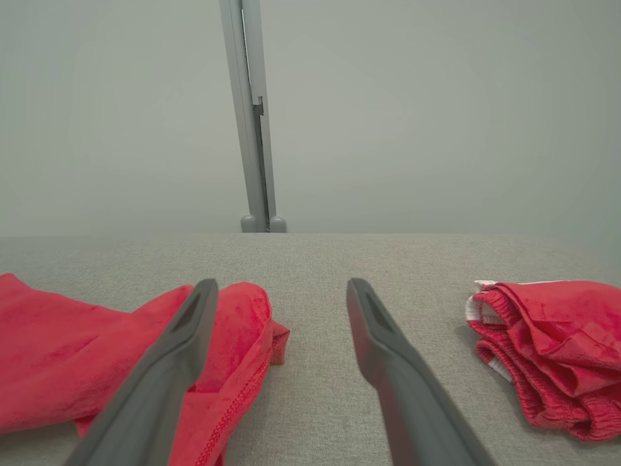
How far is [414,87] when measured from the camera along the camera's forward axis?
0.631m

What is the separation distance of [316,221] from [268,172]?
0.162 m

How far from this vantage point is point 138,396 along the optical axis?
0.058m

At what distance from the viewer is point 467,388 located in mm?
236

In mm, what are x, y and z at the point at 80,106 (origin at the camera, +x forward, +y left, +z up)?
(673, 512, 284)

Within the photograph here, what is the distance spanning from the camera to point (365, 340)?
86 mm

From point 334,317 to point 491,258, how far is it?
8.75 inches

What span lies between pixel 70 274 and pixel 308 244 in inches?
11.86

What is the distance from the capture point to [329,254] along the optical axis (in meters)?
0.401

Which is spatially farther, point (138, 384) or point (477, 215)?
point (477, 215)

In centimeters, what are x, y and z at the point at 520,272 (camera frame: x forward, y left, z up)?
(37.1, -22.9, -4.4)

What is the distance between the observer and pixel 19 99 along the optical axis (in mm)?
664

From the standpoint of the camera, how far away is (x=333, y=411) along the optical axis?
21.5cm

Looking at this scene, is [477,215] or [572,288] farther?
[477,215]

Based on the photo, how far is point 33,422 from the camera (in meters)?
0.180

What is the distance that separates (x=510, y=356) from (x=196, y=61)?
0.688 meters

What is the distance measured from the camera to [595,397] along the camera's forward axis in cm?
19.6

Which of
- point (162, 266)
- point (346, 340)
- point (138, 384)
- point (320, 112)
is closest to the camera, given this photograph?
point (138, 384)

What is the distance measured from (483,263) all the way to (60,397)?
1.400 ft

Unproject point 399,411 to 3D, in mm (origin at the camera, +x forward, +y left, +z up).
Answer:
(67, -19, -38)

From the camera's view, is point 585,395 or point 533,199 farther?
point 533,199

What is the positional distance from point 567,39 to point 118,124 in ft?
2.851

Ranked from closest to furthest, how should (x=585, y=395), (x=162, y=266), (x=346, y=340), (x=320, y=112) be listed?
1. (x=585, y=395)
2. (x=346, y=340)
3. (x=162, y=266)
4. (x=320, y=112)
